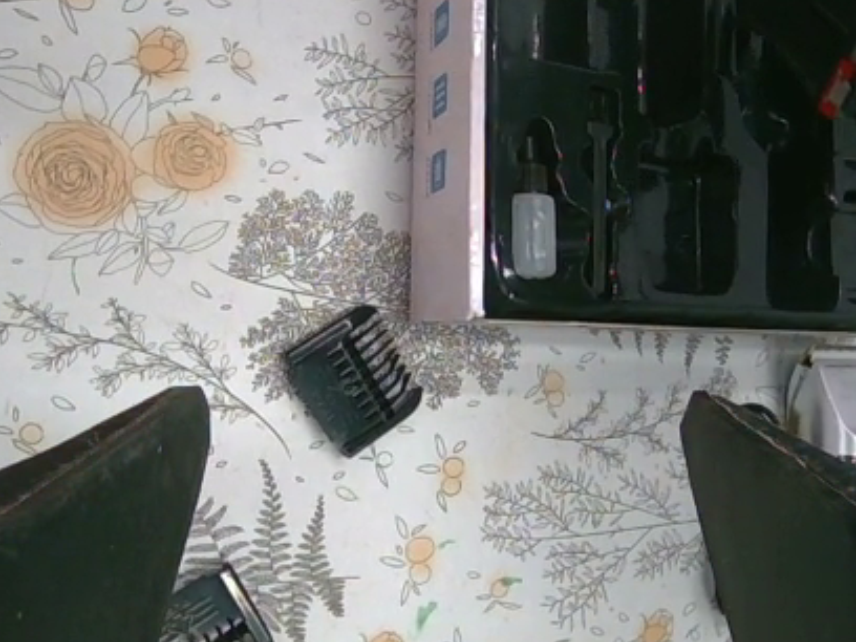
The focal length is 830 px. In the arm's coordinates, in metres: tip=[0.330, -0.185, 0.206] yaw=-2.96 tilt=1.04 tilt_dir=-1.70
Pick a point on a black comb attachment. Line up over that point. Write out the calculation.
Black comb attachment: pixel (355, 387)
Going straight down, the gripper lands at: (228, 398)
Gap right in the picture ≈ 0.047 m
Gap up in the picture ≈ 0.005 m
Picture right, in the arm's axes = (cos(yaw), sin(yaw)) = (cos(-2.96), sin(-2.96)) = (-0.984, -0.181)
Picture up, in the arm's axes = (-sin(yaw), cos(yaw)) = (0.181, -0.984)
Move = gap right × picture right + gap up × picture up = 0.047 × (-0.984, -0.181) + 0.005 × (0.181, -0.984) = (-0.045, -0.013) m
Target = tip + move = (0.330, -0.185) + (-0.045, -0.013) = (0.285, -0.198) m
Length of the move = √((-0.045)² + (-0.013)²) = 0.047 m
Lined up already (within 0.02 m)? 0.047 ≥ 0.02, so no
